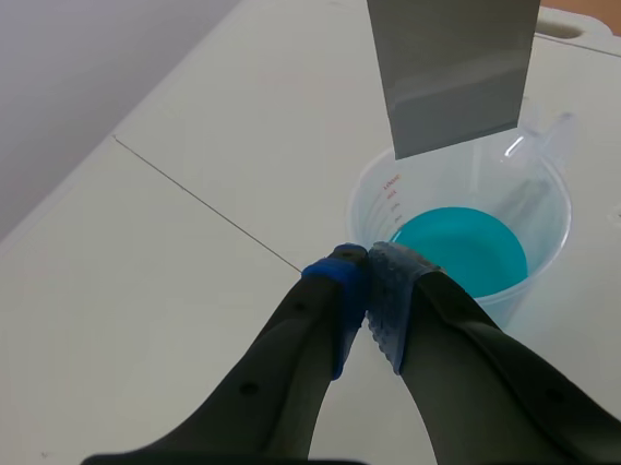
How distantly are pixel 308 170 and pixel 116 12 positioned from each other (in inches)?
14.34

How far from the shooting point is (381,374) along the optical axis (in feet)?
0.818

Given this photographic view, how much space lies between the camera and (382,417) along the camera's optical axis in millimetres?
238

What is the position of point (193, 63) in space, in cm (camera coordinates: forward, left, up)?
(45.4, 12.0, 17.4)

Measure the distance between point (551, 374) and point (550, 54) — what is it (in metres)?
0.336

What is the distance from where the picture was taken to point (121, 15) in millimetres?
532

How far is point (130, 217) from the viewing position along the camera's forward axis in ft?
1.244

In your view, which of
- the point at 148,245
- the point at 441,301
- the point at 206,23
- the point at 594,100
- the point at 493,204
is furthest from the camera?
the point at 206,23

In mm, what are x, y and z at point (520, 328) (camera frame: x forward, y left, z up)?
(236, -119, -54)

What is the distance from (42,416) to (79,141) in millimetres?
361

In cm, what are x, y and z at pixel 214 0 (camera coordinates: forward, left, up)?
(60.0, 13.1, 31.7)

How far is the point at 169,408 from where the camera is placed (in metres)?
0.283

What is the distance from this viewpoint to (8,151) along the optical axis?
502 mm

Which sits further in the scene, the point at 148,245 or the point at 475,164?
the point at 148,245

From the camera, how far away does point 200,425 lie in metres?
0.055

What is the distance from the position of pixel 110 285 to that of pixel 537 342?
0.312 meters

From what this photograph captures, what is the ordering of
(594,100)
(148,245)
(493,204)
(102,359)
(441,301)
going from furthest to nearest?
(148,245) → (102,359) → (594,100) → (493,204) → (441,301)

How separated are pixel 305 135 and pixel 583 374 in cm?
25.7

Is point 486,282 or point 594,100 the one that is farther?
point 594,100

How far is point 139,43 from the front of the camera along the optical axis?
1.833 ft

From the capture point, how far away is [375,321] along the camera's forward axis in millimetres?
110

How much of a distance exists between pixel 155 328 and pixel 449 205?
22.4cm

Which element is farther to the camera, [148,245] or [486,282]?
[148,245]
